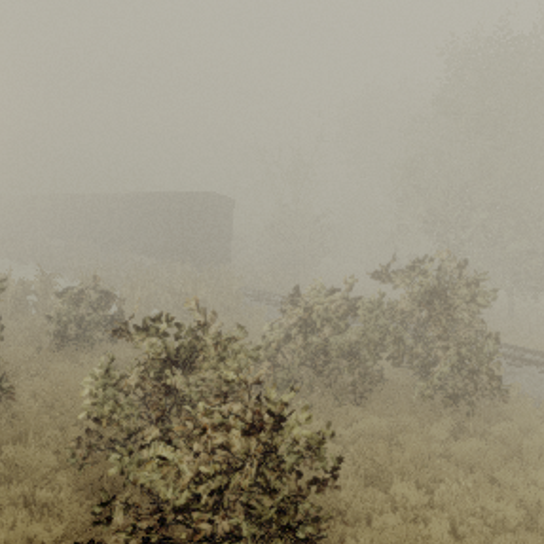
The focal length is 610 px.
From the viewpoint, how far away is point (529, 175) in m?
27.2

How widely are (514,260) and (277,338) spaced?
18.7 meters

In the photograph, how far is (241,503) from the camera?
5686 mm

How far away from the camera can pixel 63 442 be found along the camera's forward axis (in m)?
9.50

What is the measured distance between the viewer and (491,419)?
40.2 ft

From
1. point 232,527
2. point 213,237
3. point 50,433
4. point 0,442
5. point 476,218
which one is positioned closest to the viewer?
point 232,527

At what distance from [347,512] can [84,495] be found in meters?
3.42

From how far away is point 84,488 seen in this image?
827 centimetres

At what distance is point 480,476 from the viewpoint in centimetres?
912

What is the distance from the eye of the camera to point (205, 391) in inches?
295

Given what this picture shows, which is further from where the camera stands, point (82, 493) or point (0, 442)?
point (0, 442)

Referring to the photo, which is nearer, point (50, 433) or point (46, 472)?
point (46, 472)

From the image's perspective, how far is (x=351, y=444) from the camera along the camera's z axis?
10646mm

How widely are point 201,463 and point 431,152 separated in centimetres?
3267

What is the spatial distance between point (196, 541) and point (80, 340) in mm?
11606

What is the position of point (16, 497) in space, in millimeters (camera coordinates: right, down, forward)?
(-3222, 2885, 7644)

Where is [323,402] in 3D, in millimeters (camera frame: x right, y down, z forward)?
(1068, 2713, 12178)

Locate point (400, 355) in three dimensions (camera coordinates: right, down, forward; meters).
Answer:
(2.69, 1.77, 12.35)

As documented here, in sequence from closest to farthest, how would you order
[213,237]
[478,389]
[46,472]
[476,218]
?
[46,472]
[478,389]
[476,218]
[213,237]

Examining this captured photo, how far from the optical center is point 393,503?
837 centimetres

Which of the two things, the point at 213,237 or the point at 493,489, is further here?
the point at 213,237

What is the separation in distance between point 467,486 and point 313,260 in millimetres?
33113
